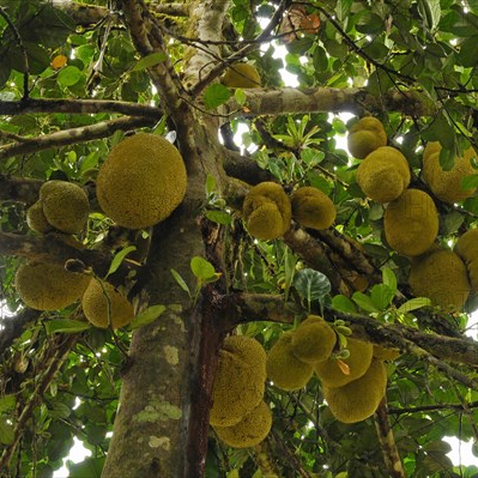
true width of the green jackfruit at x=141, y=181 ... 0.3 m
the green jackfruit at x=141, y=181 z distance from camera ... 3.1 m
